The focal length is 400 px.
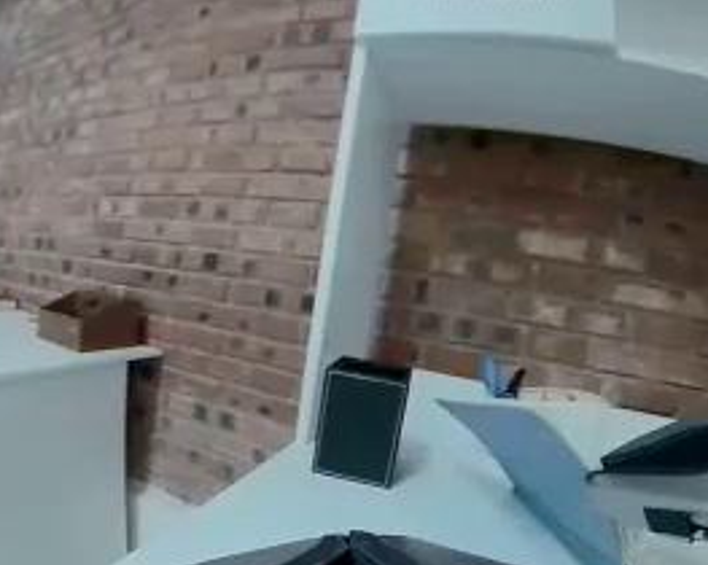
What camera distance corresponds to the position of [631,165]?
0.641m

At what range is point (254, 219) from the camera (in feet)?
2.795

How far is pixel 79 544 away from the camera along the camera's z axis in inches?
26.74

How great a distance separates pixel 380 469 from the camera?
38.7 centimetres

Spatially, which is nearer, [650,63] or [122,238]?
[650,63]

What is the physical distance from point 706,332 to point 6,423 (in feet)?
4.039

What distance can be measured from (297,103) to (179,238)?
1.330ft

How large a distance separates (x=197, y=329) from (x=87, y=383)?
0.267m

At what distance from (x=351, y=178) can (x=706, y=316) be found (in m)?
0.647

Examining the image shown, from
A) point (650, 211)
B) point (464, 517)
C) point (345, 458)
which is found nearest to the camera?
point (464, 517)

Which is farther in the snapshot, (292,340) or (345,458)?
(292,340)

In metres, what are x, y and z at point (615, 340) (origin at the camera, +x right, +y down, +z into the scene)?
(0.451, 0.091, 0.637)

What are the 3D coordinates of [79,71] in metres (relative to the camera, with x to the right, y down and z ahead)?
(-0.847, -0.691, 1.077)

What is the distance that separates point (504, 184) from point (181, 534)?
703mm

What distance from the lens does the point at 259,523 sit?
0.294 meters

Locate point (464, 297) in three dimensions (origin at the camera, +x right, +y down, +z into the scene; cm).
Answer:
(19.7, 2.5, 71.9)

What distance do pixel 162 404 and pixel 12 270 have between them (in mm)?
818

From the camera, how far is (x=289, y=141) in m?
0.836

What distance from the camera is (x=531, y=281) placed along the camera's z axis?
686 millimetres

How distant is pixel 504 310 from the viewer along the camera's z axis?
2.288 ft

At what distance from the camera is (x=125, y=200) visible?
3.194 feet

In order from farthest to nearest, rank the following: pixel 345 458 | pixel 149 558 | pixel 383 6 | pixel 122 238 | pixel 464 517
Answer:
pixel 122 238 > pixel 383 6 > pixel 345 458 > pixel 464 517 > pixel 149 558

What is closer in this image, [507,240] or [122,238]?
[507,240]
